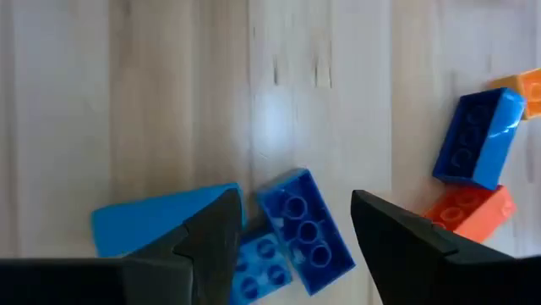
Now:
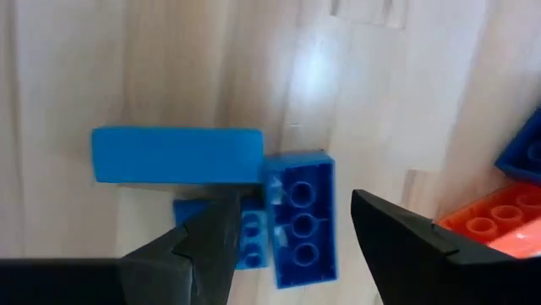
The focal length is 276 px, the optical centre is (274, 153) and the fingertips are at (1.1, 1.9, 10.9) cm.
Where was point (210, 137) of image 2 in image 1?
[195, 195]
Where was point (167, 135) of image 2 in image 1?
[156, 203]
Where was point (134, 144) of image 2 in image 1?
[130, 217]
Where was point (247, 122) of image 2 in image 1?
[222, 178]
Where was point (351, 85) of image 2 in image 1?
[302, 133]
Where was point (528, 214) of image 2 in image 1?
[466, 211]
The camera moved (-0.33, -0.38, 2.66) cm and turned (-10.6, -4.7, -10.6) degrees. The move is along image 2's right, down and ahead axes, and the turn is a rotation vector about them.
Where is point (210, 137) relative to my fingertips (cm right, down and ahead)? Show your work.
In image 1: (195, 195)
Lens distortion: small
With the camera's turn undone = (195, 195) rotated by (10.6, 4.7, 10.6) degrees = (218, 131)
Disparity in x = 218 - 210 = 8 px, too small to triangulate
Depth ≈ 12.4 cm
Right of the camera = (x - centre x) * depth / focal length = (210 - 274) * 12.4 / 276 = -2.9 cm
Down from the camera = (y - centre y) * depth / focal length = (137 - 153) * 12.4 / 276 = -0.7 cm
From the fingertips = (right, down, depth) - fingertips = (-2.9, -0.7, 12.4) - (1.1, 1.9, 10.9) = (-4.0, -2.6, 1.5) cm
Between the fingers? no
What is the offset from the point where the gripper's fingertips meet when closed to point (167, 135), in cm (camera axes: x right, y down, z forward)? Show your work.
In image 1: (156, 203)
Lens distortion: small, but the parallax is too slight for a reliable depth
Depth ≈ 12.1 cm
Right of the camera = (x - centre x) * depth / focal length = (167 - 274) * 12.1 / 276 = -4.7 cm
Down from the camera = (y - centre y) * depth / focal length = (135 - 153) * 12.1 / 276 = -0.8 cm
From the fingertips = (right, down, depth) - fingertips = (-4.7, -0.8, 12.1) - (1.1, 1.9, 10.9) = (-5.8, -2.7, 1.2) cm
Between the fingers? no
